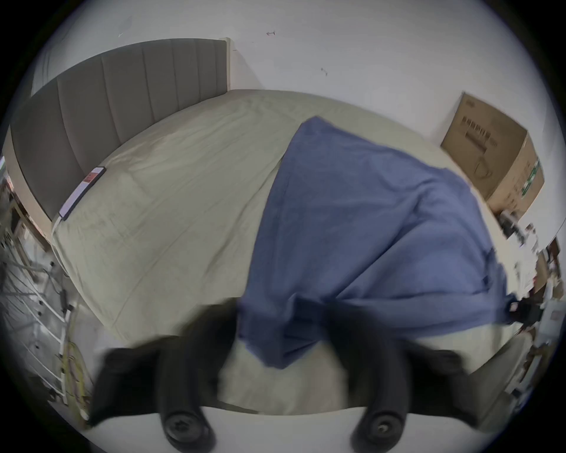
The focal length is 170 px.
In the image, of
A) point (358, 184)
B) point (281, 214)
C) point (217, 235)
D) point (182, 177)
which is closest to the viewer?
point (217, 235)

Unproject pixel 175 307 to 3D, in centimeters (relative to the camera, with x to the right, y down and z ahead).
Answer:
(-9.5, 7.1, 11.7)

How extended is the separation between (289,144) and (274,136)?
0.167ft

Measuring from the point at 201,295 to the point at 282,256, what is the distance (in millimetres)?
83

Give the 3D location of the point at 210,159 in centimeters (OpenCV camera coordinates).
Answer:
(-12.4, -11.4, 25.3)

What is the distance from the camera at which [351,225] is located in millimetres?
200

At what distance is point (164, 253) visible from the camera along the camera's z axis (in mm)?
146

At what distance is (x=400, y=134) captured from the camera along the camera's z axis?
0.532 m

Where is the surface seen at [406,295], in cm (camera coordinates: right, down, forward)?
(13.9, 7.8, 14.6)

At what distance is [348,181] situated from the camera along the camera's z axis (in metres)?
0.246

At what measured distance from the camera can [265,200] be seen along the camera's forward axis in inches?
7.94

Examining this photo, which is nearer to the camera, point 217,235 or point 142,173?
point 217,235

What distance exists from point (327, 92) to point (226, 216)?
3.423ft

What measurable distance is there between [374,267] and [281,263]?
102mm

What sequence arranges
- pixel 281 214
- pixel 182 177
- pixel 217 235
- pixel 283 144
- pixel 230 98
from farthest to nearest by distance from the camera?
pixel 230 98 → pixel 283 144 → pixel 182 177 → pixel 281 214 → pixel 217 235

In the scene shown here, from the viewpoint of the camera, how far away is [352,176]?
0.254 m

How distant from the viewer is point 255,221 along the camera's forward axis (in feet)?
0.595

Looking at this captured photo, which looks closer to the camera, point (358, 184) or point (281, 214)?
point (281, 214)

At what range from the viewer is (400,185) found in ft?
0.866

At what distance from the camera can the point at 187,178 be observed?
22.0 centimetres

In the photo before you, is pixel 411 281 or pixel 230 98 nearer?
pixel 411 281

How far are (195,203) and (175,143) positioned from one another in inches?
9.03

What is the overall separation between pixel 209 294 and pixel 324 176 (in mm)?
221
